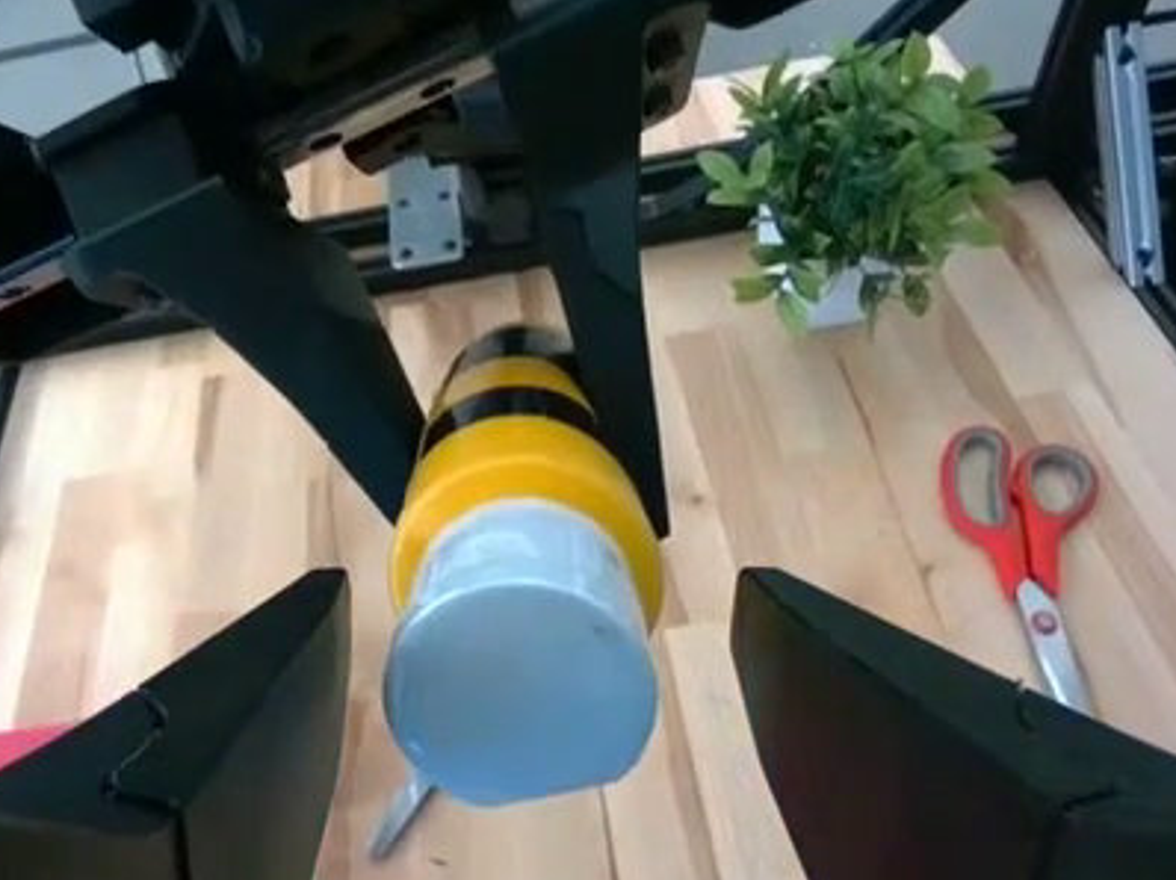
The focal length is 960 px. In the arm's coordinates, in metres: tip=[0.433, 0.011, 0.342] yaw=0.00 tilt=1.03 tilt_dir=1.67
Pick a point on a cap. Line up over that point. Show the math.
Cap: pixel (521, 668)
Spot straight below the gripper: (549, 604)
Gap right in the image ≈ -0.003 m
Gap up in the image ≈ -0.012 m
Image right, in the arm's axes = (cos(yaw), sin(yaw)) = (cos(0.00), sin(0.00)) = (1.000, 0.000)
Image up, in the arm's axes = (-sin(yaw), cos(yaw)) = (0.000, 1.000)
Move = gap right · image right + gap up · image up = -0.003 · (1.000, 0.000) + (-0.012) · (0.000, 1.000) = (-0.003, -0.012) m
New position = tip + move = (0.433, 0.011) + (-0.003, -0.012) = (0.430, -0.001) m
Distance to move = √((-0.003)² + (-0.012)²) = 0.012 m
Lined up before the move (within 0.02 m)? 0.012 < 0.02, so yes
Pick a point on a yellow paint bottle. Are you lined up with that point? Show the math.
Yellow paint bottle: pixel (527, 556)
Spot straight below the gripper: (549, 604)
Gap right in the image ≈ -0.001 m
Gap up in the image ≈ -0.001 m
Image right, in the arm's axes = (cos(yaw), sin(yaw)) = (cos(0.00), sin(0.00)) = (1.000, 0.000)
Image up, in the arm's axes = (-sin(yaw), cos(yaw)) = (0.000, 1.000)
Move = gap right · image right + gap up · image up = -0.001 · (1.000, 0.000) + (-0.001) · (0.000, 1.000) = (-0.001, -0.001) m
New position = tip + move = (0.433, 0.011) + (-0.001, -0.001) = (0.432, 0.010) m
Distance to move = √((-0.001)² + (-0.001)²) = 0.001 m
Lined up (within 0.02 m)? 0.001 < 0.02, so yes
